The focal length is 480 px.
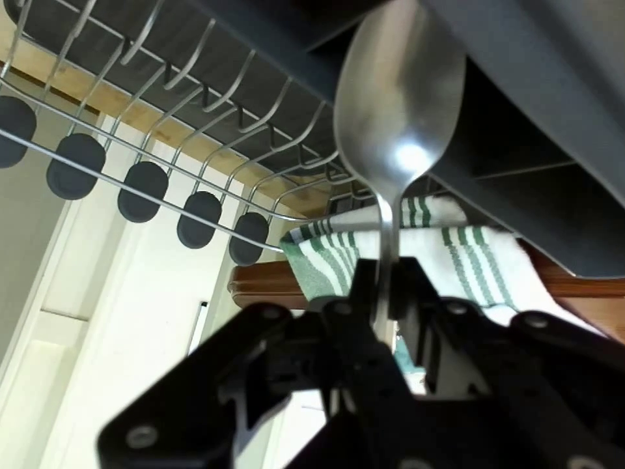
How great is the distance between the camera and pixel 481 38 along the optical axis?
0.407 feet

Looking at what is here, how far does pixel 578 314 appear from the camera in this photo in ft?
1.101

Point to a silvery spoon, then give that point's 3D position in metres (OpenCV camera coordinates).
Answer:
[394, 105], at (0.026, -0.041, 0.153)

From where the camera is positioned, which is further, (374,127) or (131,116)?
(131,116)

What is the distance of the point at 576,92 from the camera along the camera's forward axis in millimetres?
161

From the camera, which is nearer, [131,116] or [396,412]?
[396,412]

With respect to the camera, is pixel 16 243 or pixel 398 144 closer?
pixel 398 144

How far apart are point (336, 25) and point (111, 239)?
1.809 m

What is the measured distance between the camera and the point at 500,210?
8.45 inches

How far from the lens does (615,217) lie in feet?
0.807

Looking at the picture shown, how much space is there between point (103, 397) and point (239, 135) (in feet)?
5.282

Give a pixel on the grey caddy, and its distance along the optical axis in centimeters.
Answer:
(556, 202), 23.9 centimeters

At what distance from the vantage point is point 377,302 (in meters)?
0.129

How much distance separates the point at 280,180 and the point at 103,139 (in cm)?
17.7

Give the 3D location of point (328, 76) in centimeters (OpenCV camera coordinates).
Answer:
(0.5, -5.2, 15.8)

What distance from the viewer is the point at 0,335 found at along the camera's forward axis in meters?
2.356

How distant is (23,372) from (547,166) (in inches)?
71.77

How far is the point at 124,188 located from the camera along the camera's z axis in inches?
16.86

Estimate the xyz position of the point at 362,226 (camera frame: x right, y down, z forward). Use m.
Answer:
(0.041, -0.007, 0.399)
